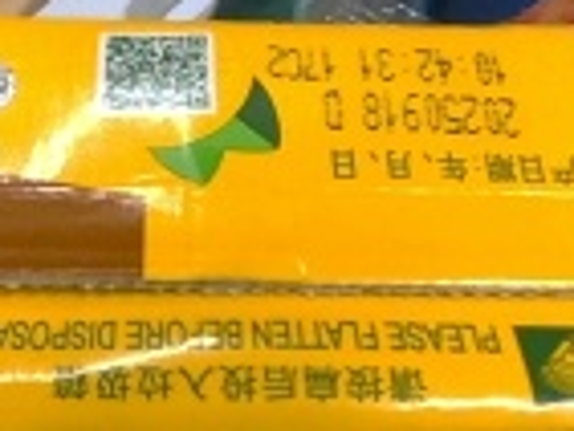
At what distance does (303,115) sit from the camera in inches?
3.13

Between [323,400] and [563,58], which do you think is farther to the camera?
[563,58]

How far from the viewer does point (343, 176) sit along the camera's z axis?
0.252ft

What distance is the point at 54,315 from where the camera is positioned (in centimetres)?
6.6

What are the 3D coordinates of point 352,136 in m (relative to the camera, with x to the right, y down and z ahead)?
(0.005, -0.007, 0.079)

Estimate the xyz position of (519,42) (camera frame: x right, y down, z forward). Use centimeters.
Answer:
(2.1, -1.6, 8.7)

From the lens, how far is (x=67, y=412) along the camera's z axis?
63mm

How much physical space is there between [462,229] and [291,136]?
0.63 inches

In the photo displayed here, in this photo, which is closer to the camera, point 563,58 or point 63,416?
point 63,416

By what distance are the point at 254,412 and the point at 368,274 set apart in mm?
15

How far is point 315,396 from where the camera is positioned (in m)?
0.067

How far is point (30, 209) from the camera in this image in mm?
70

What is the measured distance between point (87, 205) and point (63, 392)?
1.6cm

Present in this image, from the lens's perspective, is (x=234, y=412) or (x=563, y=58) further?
(x=563, y=58)

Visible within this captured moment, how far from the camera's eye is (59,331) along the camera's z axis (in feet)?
0.216

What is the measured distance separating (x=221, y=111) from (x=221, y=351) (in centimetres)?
2.2

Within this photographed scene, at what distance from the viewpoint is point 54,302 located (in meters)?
0.067

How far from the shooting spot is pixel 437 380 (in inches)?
2.71

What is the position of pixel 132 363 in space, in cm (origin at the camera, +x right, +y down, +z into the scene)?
(-1.2, 1.1, 6.6)
